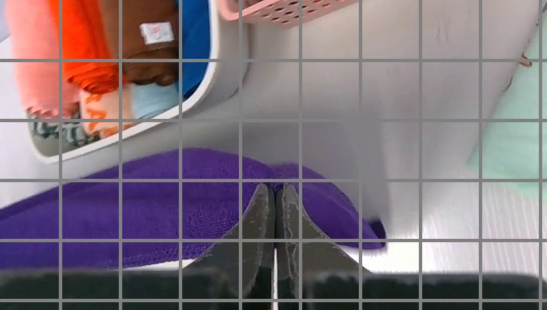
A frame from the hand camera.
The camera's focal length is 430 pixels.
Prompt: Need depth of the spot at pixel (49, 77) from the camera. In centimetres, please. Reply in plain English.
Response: Around 47.6 cm.

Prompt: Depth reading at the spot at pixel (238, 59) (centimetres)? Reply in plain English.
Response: 42.2 cm.

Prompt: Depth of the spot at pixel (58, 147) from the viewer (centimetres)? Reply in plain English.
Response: 55.6 cm or so.

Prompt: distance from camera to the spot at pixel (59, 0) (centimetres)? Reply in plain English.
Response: That's 42.6 cm.

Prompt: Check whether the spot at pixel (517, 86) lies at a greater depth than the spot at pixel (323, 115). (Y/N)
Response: N

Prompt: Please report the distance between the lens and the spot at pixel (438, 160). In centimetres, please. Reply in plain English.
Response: Roughly 34.3 cm from the viewpoint.

